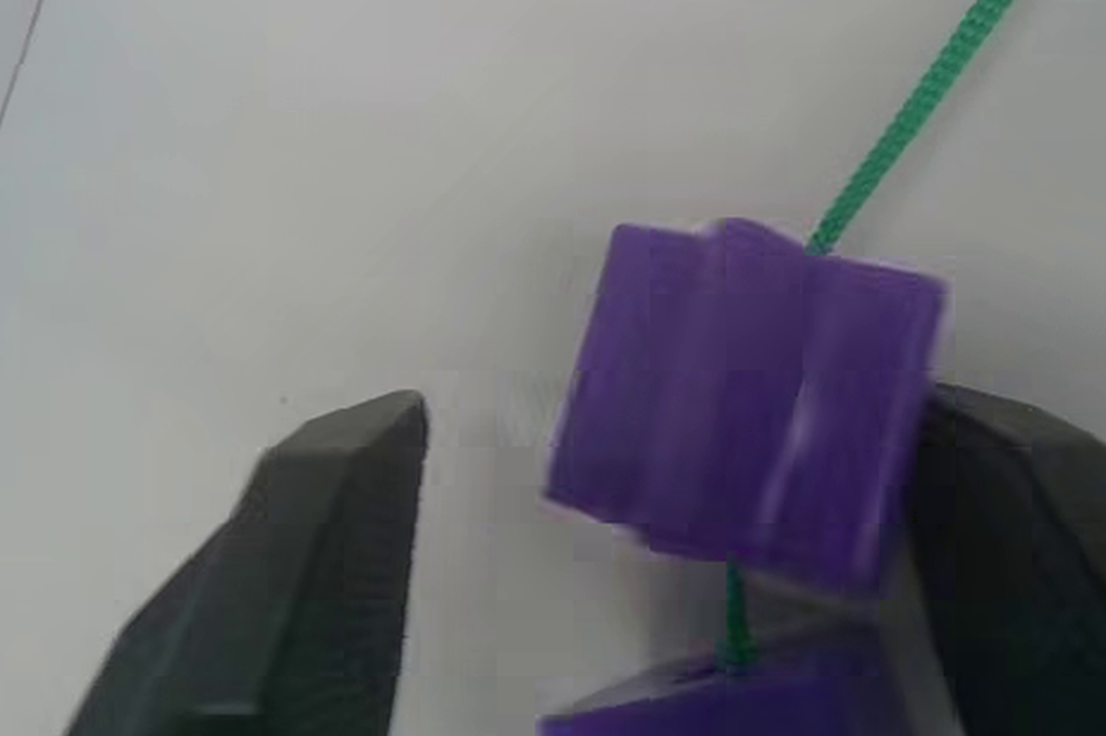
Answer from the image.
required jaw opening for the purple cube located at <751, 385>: 3 cm
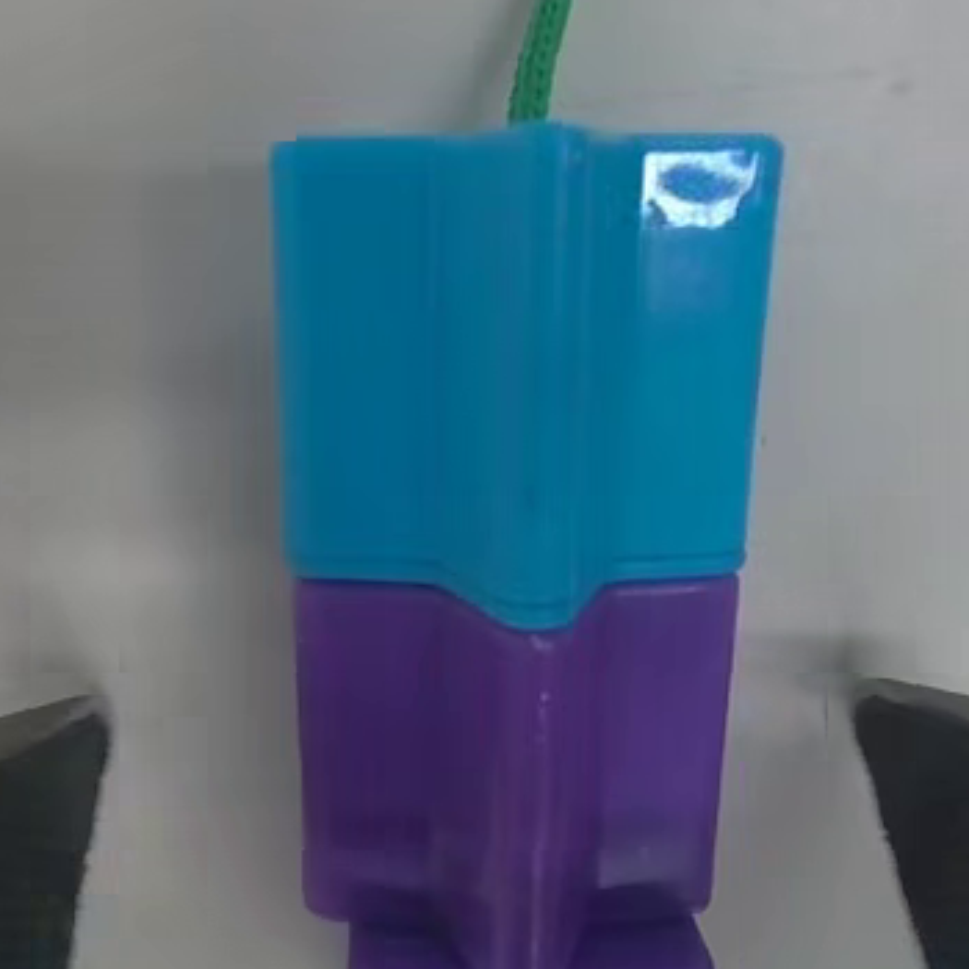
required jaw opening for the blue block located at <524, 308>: 3 cm
